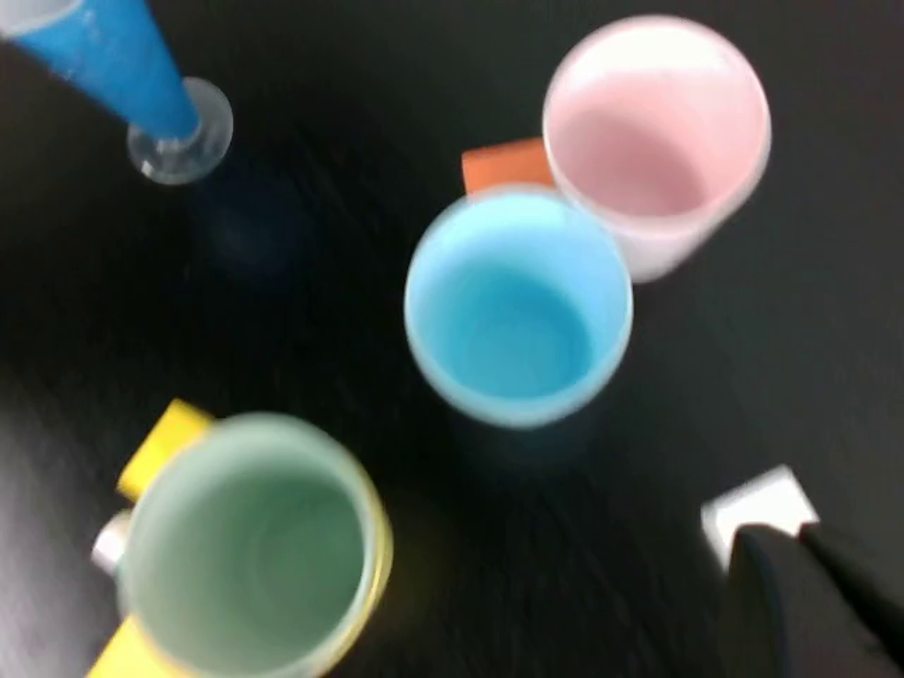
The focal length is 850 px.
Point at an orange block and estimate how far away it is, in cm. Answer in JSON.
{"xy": [516, 161], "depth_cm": 39.9}
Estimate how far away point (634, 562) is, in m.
0.362
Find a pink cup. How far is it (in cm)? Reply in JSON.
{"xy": [657, 130], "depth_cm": 38.3}
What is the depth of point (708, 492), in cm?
36.7
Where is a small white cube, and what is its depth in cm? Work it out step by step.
Position in the image: (773, 500)
Edge pixels: (709, 540), (804, 493)
Span in pixels = sqrt((804 - 709)^2 + (540 - 493)^2) = 106 px
Real span: about 4.5 cm
Distance = focal length * real span / span in pixels = 850 * 4.5 / 106 = 36.1 cm
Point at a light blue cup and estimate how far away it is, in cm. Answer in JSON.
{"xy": [519, 302], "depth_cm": 38.3}
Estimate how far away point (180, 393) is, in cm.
39.8
